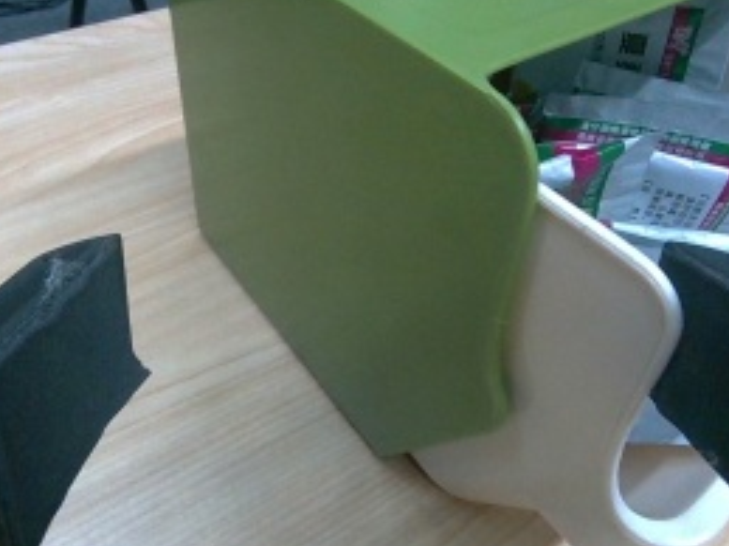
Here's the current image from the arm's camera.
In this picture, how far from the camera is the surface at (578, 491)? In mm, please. 112 mm
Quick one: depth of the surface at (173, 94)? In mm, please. 312 mm
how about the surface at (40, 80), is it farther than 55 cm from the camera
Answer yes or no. no
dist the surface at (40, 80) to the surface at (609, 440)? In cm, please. 32.5 cm
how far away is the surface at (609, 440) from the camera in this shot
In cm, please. 9.9 cm
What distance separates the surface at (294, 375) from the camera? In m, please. 0.206 m
